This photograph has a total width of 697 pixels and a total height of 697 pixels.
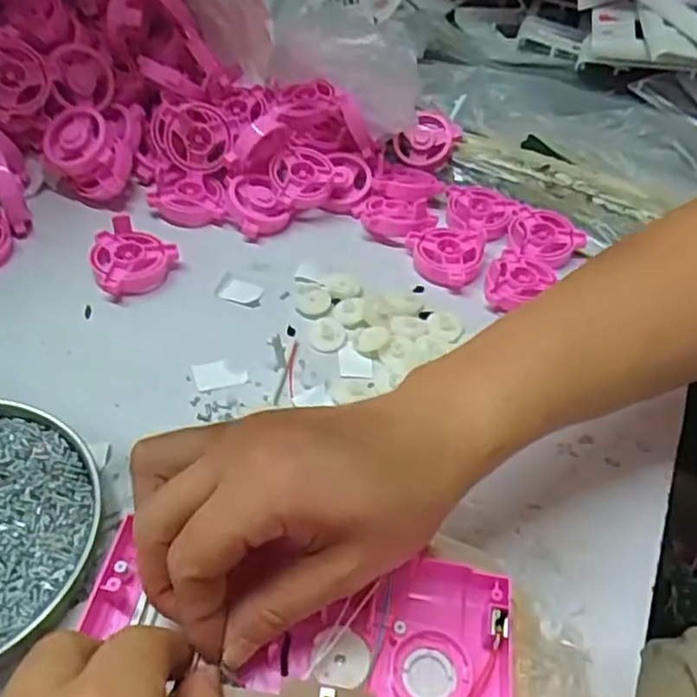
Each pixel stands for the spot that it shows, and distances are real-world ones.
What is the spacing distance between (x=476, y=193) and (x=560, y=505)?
259 mm

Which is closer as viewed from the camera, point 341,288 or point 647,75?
point 341,288

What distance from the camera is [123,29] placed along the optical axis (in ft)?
1.655

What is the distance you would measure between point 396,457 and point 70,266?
29.8cm

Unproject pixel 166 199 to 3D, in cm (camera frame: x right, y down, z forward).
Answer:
(-13.0, -10.7, 48.4)

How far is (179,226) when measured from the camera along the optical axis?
0.488m

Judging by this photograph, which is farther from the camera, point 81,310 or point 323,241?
point 323,241

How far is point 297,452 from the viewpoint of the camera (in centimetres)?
23.1

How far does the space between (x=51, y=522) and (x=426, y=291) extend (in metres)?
0.271

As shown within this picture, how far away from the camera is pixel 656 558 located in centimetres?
33.8

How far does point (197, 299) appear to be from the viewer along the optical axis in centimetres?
43.8

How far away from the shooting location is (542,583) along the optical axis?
0.323 meters

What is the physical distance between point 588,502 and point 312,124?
1.131 ft

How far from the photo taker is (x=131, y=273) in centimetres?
43.2

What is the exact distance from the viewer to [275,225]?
19.06 inches

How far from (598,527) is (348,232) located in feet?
0.878

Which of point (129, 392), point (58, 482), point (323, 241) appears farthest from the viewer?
point (323, 241)

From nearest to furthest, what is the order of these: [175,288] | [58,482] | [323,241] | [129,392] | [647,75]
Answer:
[58,482]
[129,392]
[175,288]
[323,241]
[647,75]

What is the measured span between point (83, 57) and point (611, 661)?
0.502 metres

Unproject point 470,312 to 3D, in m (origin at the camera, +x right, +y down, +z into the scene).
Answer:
(0.082, -0.024, 0.457)

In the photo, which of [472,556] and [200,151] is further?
[200,151]

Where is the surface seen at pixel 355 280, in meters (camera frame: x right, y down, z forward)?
(0.005, -0.045, 0.453)

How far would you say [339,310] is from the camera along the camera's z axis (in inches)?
17.17
